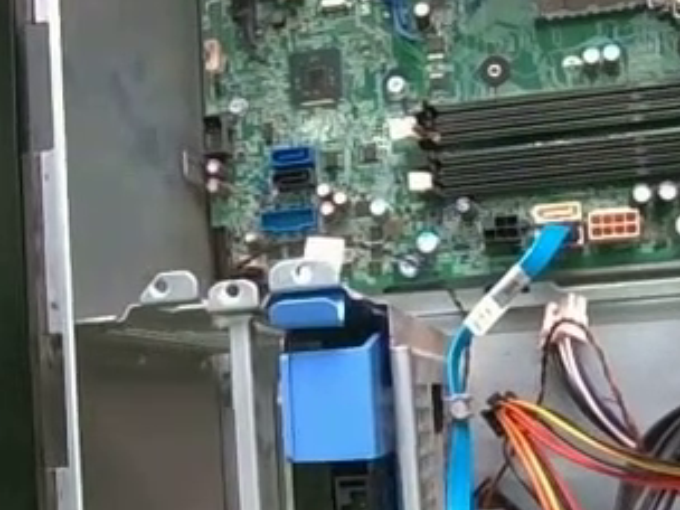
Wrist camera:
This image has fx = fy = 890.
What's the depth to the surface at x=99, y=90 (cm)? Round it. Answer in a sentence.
The depth is 30 cm.
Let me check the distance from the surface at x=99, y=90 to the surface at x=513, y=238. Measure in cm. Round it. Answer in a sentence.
My estimate is 15 cm.
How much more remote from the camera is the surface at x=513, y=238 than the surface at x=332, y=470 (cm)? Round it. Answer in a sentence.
I'd say 12 cm.
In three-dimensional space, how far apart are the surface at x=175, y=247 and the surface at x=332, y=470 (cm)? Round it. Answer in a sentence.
It comes to 15 cm.
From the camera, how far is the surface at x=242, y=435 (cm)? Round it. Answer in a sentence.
It's roughly 21 cm from the lens.
